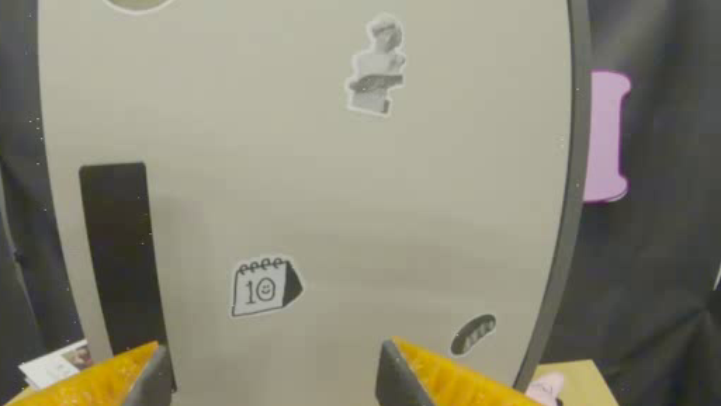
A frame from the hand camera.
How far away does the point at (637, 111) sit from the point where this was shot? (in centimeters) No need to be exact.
Close to 86 cm.

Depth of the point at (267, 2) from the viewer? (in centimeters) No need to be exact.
That's 22 cm.

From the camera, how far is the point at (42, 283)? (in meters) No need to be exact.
It's 0.91 m away.

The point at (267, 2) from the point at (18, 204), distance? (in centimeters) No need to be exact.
I'd say 100 cm.

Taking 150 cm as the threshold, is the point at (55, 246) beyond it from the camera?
no

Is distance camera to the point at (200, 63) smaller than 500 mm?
yes

